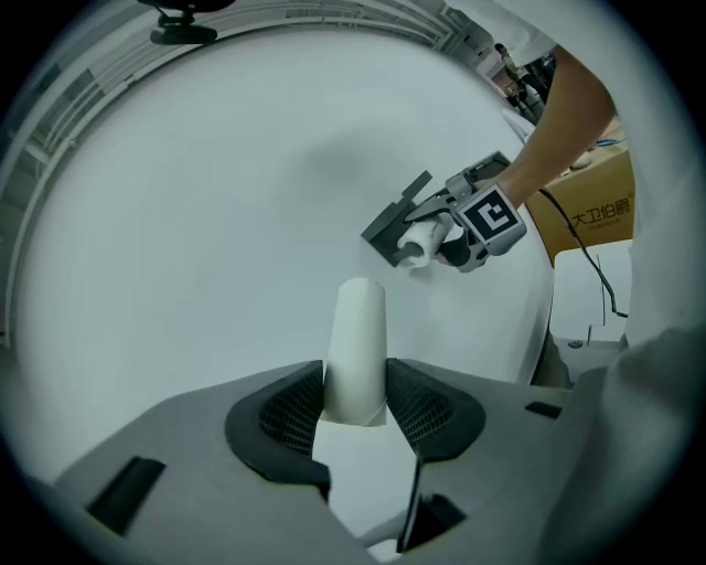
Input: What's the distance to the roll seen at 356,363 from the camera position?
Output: About 9.3 cm.
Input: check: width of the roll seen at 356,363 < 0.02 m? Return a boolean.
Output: false
